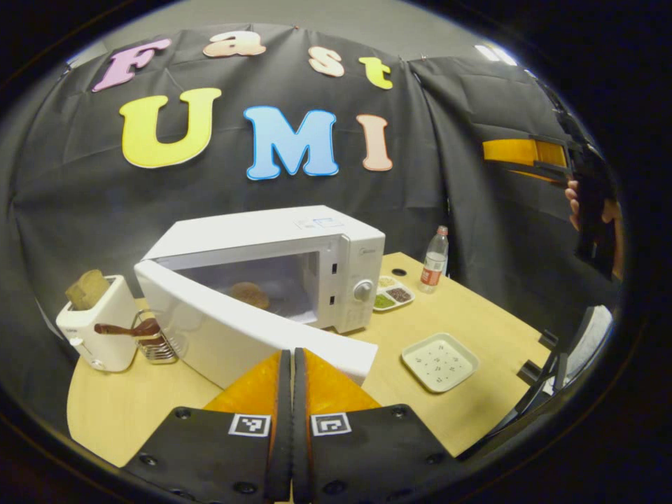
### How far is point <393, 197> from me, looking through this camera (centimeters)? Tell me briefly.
Point <393, 197> lies at roughly 98.4 cm from the camera.

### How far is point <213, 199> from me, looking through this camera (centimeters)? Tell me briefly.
Point <213, 199> lies at roughly 62.8 cm from the camera.

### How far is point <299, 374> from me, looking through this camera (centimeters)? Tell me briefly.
Point <299, 374> lies at roughly 10.3 cm from the camera.

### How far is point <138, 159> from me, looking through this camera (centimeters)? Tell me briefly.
Point <138, 159> lies at roughly 41.7 cm from the camera.

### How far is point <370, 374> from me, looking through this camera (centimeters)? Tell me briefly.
Point <370, 374> lies at roughly 38.8 cm from the camera.

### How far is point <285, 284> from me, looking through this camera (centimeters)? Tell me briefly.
Point <285, 284> lies at roughly 59.7 cm from the camera.

